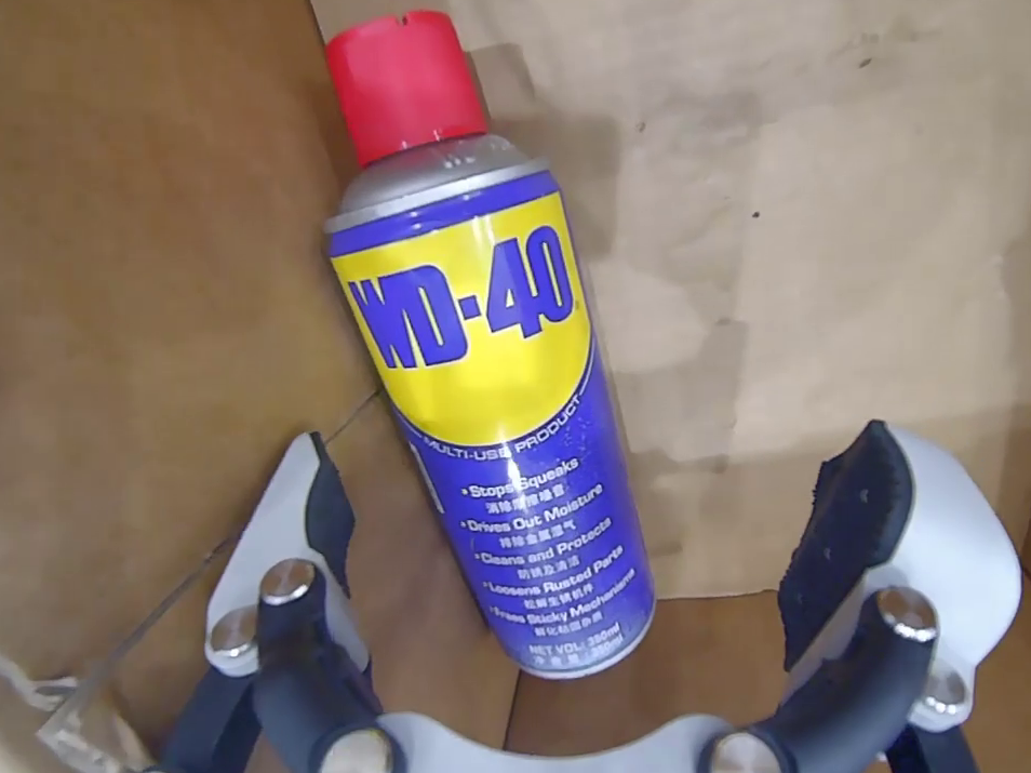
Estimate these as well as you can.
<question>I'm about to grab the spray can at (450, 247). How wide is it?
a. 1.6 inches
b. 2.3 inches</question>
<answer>b</answer>
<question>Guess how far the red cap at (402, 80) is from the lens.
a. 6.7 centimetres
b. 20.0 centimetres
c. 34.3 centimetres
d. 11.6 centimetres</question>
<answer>d</answer>
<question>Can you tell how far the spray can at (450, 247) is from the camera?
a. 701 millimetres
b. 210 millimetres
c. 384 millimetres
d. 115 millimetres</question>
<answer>d</answer>
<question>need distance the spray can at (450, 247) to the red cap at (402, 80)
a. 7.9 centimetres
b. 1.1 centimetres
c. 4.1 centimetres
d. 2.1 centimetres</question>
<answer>c</answer>
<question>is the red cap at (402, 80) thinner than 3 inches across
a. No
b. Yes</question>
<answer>b</answer>
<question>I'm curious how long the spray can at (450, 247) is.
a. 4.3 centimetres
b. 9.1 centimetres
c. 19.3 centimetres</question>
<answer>c</answer>
